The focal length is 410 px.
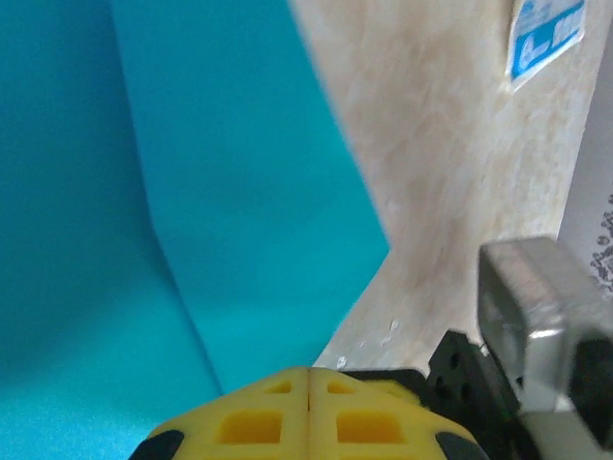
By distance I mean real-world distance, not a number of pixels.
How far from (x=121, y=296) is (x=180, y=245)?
19 mm

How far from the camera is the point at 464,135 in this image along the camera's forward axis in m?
0.24

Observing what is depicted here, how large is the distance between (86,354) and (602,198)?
0.65 metres

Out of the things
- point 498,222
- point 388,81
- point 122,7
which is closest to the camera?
point 122,7

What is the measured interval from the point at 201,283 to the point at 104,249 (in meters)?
0.03

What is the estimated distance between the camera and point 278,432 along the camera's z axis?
7.1 centimetres

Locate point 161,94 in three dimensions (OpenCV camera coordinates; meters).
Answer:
(-0.034, -0.032, 0.097)

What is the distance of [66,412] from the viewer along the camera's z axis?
0.10 meters

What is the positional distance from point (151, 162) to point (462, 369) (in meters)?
0.14

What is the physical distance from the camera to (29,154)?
81mm

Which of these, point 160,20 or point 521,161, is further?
point 521,161

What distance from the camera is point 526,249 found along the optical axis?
0.12 metres

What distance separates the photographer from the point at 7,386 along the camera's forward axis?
0.09 m

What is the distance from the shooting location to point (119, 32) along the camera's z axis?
87mm

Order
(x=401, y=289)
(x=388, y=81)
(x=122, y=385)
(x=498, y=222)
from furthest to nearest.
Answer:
(x=498, y=222) → (x=401, y=289) → (x=388, y=81) → (x=122, y=385)

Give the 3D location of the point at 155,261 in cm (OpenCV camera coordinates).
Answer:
(-3.9, 0.8, 10.6)

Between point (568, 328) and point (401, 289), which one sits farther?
point (401, 289)

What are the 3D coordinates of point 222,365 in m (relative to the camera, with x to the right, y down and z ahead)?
(-0.027, 0.043, 0.128)

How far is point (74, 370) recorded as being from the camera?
96mm

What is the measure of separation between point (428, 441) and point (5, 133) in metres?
0.09

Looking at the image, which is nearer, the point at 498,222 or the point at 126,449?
the point at 126,449

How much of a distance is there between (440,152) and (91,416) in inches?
7.63

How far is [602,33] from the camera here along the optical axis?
17.39 inches
